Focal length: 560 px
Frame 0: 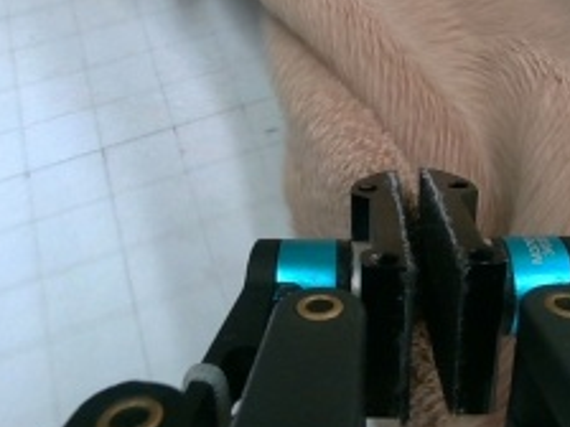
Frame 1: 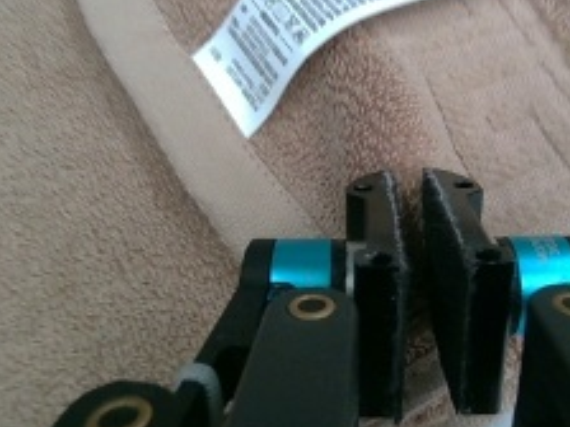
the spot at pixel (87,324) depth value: 12.8 centimeters.
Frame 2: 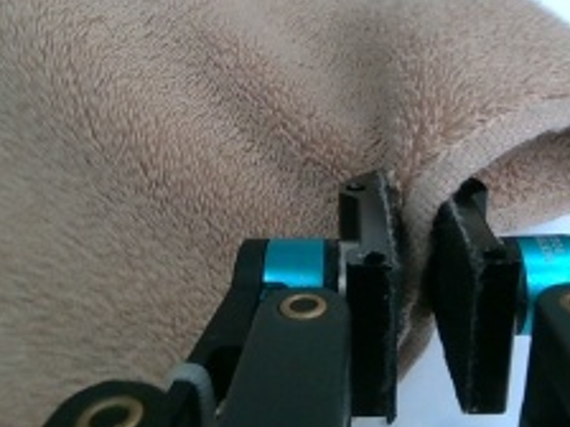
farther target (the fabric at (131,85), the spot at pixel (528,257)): The fabric at (131,85).
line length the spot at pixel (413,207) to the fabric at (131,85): 10.7 centimeters.
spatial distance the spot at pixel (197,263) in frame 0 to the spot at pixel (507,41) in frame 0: 11.7 centimeters.
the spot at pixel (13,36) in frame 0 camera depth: 22.1 centimeters.
